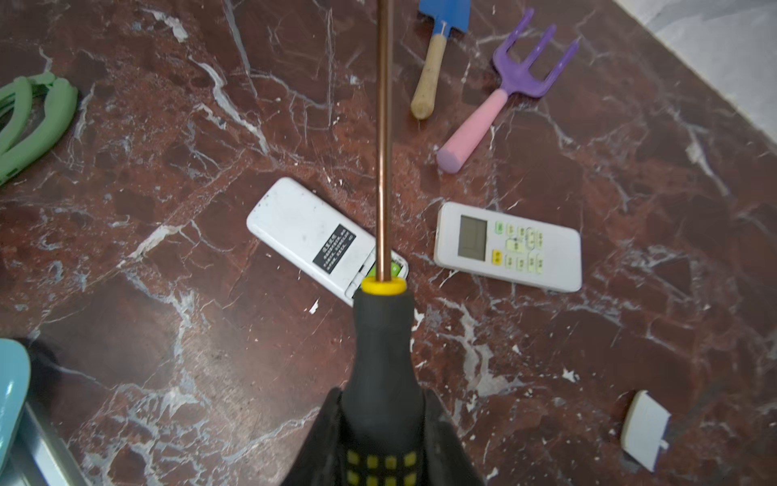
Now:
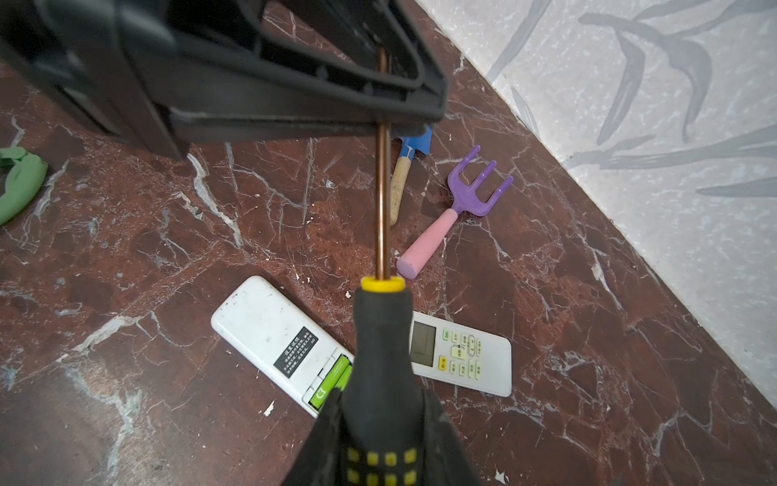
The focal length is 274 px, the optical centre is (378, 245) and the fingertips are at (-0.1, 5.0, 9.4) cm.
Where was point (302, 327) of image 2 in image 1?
[337, 224]
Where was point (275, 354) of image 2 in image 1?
[313, 252]
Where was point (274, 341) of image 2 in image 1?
[310, 239]
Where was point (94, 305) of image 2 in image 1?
[140, 216]
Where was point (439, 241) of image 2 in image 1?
[484, 132]
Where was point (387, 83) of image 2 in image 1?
out of view
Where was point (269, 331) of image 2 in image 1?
[304, 230]
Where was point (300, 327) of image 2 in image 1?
[335, 224]
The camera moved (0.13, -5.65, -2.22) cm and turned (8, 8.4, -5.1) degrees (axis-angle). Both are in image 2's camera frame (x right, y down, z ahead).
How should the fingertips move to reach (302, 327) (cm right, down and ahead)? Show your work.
In image 1: (337, 224)
Lens distortion: small, but non-square pixels can throw off triangulation
Depth ~ 24.2 cm
Right of the camera ~ -6.7 cm
Down from the camera ~ 6.8 cm
From the fingertips = (right, down, depth) - fingertips = (-6.7, 6.8, 24.2) - (-0.1, 5.0, 9.4) = (-6.6, 1.8, 14.8) cm
Between the fingers? no
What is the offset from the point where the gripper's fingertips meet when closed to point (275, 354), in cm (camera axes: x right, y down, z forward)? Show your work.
In image 1: (313, 252)
Lens distortion: small, but non-square pixels can throw off triangulation
Depth ~ 22.9 cm
Right of the camera ~ -8.6 cm
Down from the camera ~ 8.6 cm
From the fingertips = (right, down, depth) - fingertips = (-8.6, 8.6, 22.9) - (-0.1, 5.0, 9.4) = (-8.5, 3.6, 13.5) cm
Between the fingers? no
